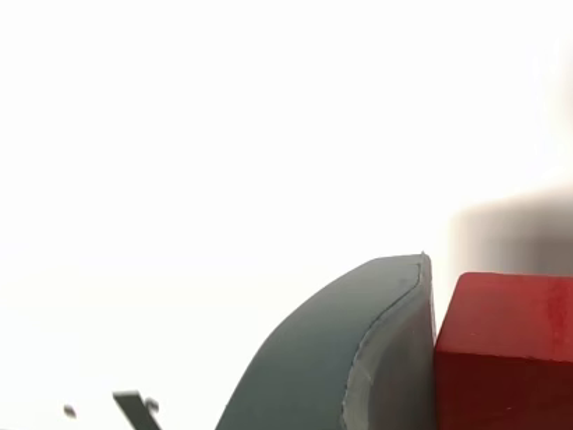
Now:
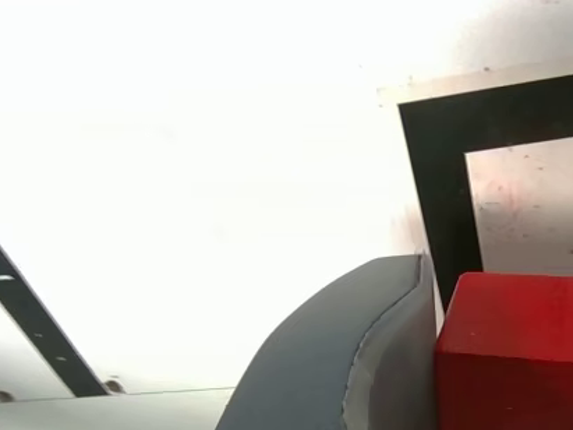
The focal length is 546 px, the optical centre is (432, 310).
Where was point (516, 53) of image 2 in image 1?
hidden
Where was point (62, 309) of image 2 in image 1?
out of view
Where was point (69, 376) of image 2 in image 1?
out of view
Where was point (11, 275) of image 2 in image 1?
out of view
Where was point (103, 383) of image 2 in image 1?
out of view
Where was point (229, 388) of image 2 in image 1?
out of view
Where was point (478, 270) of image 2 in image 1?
out of view
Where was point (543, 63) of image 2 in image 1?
out of view
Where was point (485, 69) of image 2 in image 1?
out of view
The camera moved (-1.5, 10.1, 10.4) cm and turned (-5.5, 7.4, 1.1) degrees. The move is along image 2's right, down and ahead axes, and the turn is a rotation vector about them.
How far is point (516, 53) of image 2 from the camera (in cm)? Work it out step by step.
Same point in image 1: hidden, so can't triangulate
Estimated depth ≈ 15.4 cm
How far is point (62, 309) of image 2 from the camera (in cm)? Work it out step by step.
Same point in image 1: out of view, so can't triangulate
Estimated depth ≈ 23.0 cm
